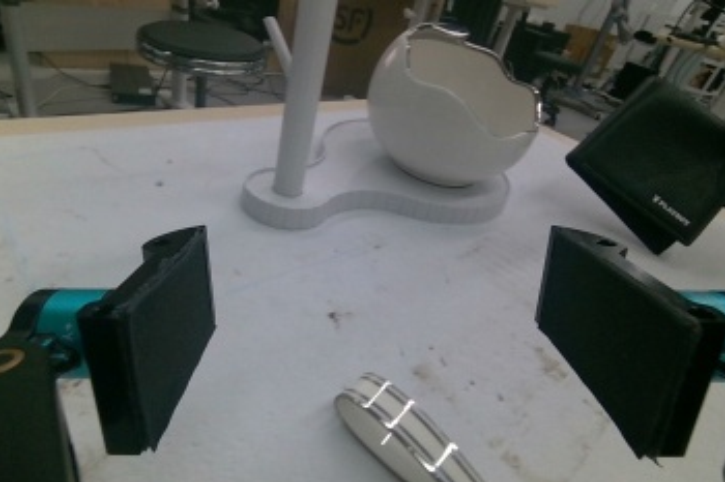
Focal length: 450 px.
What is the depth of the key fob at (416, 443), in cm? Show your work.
Actual size ~ 2.4 cm
Endpoints: (390, 470), (436, 424)
Size in pixels = sqrt((436 - 390)**2 + (470 - 424)**2) = 65 px
Distance from the camera = focal length * actual size / size in pixels = 450 * 2.4 / 65 = 16.6 cm
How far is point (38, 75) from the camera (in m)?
2.031
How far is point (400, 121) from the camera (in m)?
0.322
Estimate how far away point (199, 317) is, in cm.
9.4
